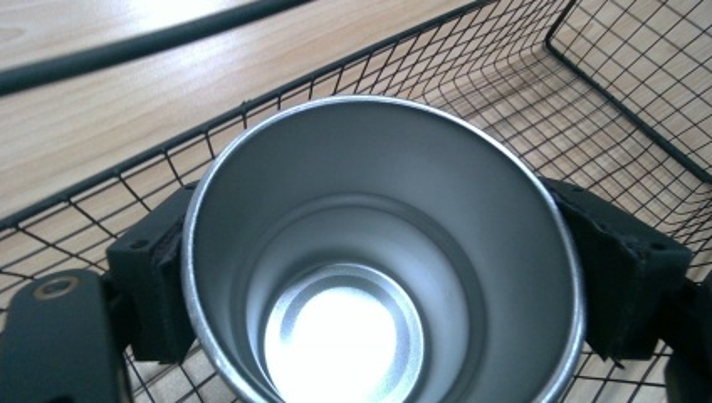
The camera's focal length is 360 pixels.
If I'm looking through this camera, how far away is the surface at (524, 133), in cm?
Roughly 22.8 centimetres.
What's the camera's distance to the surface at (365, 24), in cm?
It's roughly 25.6 centimetres from the lens.
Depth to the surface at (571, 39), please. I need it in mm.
The camera is 275 millimetres from the surface at (571, 39).
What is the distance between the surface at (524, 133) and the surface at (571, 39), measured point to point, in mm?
They're about 110 millimetres apart.
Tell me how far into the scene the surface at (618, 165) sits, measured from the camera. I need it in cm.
It's roughly 22.8 centimetres from the lens.
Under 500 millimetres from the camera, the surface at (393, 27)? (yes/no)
yes
